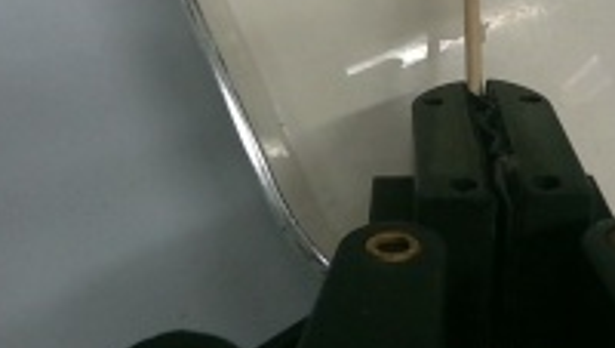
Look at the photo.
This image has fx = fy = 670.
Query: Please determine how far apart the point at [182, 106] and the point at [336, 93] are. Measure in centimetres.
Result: About 2.7 centimetres
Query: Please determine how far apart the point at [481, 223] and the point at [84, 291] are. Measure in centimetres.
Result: About 6.6 centimetres
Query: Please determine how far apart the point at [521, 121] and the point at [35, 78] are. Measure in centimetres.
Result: About 8.2 centimetres
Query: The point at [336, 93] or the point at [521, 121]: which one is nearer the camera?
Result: The point at [521, 121]
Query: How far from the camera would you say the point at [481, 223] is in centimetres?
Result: About 7.1 centimetres
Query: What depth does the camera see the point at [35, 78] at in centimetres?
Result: About 12.0 centimetres
